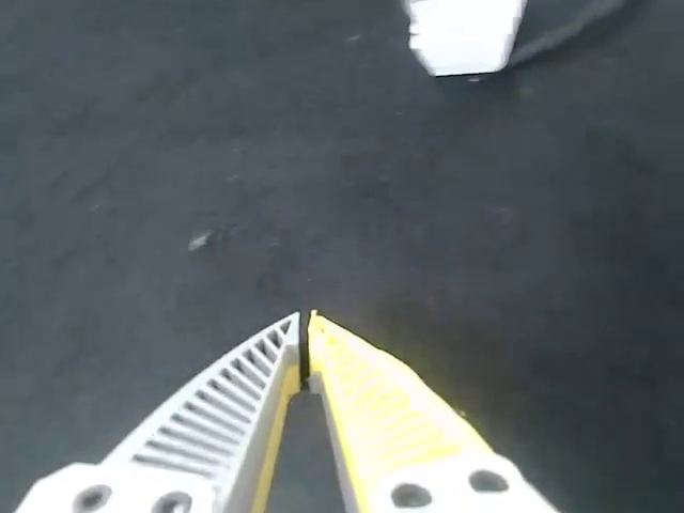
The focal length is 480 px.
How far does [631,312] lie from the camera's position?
15.4 centimetres

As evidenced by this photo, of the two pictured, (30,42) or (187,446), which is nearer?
(187,446)

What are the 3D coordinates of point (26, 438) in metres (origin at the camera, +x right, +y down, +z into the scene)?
(-0.102, 0.063, 0.162)

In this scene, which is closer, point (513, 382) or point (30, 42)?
point (513, 382)

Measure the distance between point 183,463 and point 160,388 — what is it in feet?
0.294

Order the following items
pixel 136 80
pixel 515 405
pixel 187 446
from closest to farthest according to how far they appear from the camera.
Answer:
1. pixel 187 446
2. pixel 515 405
3. pixel 136 80

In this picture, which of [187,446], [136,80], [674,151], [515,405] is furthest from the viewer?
[136,80]

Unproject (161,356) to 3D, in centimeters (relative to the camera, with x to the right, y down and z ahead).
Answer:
(-5.7, 3.6, 16.6)

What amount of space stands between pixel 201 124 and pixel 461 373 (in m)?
0.136

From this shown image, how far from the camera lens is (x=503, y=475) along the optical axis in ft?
0.243

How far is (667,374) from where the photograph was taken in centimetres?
14.7

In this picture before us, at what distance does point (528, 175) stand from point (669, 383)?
78mm

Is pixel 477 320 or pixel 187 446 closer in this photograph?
pixel 187 446

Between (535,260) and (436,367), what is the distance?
0.049 m

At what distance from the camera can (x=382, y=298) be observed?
164mm

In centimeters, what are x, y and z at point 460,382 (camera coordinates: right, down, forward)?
(4.1, 4.1, 15.3)

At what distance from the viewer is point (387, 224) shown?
0.173 metres

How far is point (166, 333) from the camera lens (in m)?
0.168

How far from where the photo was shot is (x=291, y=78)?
19.9 centimetres

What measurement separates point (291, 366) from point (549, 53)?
15.9 cm

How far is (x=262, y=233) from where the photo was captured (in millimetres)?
177

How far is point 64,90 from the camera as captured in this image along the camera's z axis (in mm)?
211

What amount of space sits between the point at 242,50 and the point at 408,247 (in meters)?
0.112
